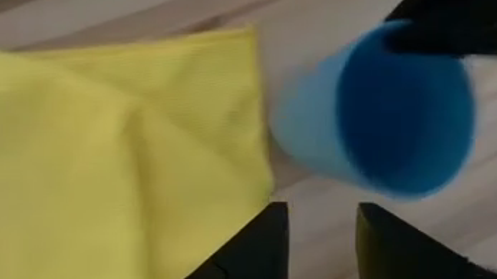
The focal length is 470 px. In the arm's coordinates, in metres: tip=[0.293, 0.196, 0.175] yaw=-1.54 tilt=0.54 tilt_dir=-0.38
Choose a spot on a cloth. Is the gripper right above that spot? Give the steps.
Cloth: at (23, 159)
Spot straight below the gripper: (233, 221)
Error right in the image ≈ -0.118 m
Error up in the image ≈ 0.035 m
Image right, in the arm's axes = (cos(yaw), sin(yaw)) = (cos(-1.54), sin(-1.54)) = (0.031, -1.000)
Image up, in the arm's axes = (-sin(yaw), cos(yaw)) = (1.000, 0.031)
Move = error right × image right + error up × image up = -0.118 × (0.031, -1.000) + 0.035 × (1.000, 0.031) = (0.031, 0.119) m
New position = tip + move = (0.293, 0.196) + (0.031, 0.119) = (0.324, 0.315) m
Distance to move = √(0.031² + 0.119²) = 0.123 m
Lined up (within 0.02 m)? 0.123 ≥ 0.02, so no
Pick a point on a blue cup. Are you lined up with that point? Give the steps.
Blue cup: at (378, 109)
Spot straight below the gripper: (233, 221)
Error right in the image ≈ 0.066 m
Error up in the image ≈ 0.058 m
Image right, in the arm's axes = (cos(yaw), sin(yaw)) = (cos(-1.54), sin(-1.54)) = (0.031, -1.000)
Image up, in the arm's axes = (-sin(yaw), cos(yaw)) = (1.000, 0.031)
Move = error right × image right + error up × image up = 0.066 × (0.031, -1.000) + 0.058 × (1.000, 0.031) = (0.060, -0.064) m
New position = tip + move = (0.293, 0.196) + (0.060, -0.064) = (0.353, 0.132) m
Distance to move = √(0.060² + (-0.064)²) = 0.088 m
Lined up (within 0.02 m)? 0.088 ≥ 0.02, so no
